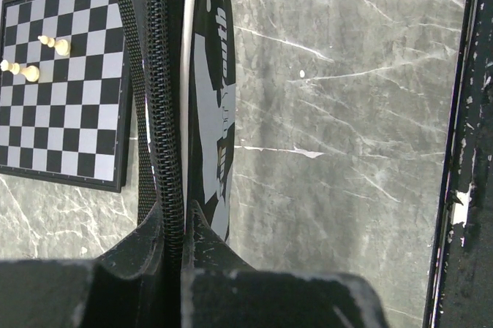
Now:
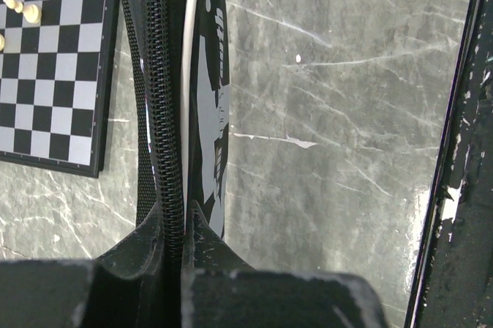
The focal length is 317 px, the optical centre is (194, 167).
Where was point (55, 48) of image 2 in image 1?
[82, 76]
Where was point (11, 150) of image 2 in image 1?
[44, 170]
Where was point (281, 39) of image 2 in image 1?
[285, 56]
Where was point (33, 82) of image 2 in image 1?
[63, 107]
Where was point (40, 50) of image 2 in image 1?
[69, 78]
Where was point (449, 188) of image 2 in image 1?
[458, 192]
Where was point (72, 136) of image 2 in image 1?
[97, 155]
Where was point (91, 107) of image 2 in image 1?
[114, 128]
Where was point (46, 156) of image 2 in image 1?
[74, 174]
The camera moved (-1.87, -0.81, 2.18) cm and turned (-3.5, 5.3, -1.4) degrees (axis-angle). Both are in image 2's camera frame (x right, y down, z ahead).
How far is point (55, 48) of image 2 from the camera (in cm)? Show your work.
In image 1: (82, 76)
Lens distortion: small
Without the rotation = (82, 76) rotated by (3.5, -5.3, 1.4) degrees = (48, 47)
Disparity in x = 48 − 55 = -7 px, too small to triangulate
Depth ≈ 42.2 cm
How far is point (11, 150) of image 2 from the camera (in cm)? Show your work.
In image 1: (44, 170)
Lens distortion: small
Without the rotation = (44, 170) rotated by (3.5, -5.3, 1.4) degrees = (6, 146)
Disparity in x = 6 − 11 = -5 px, too small to triangulate
Depth ≈ 46.0 cm
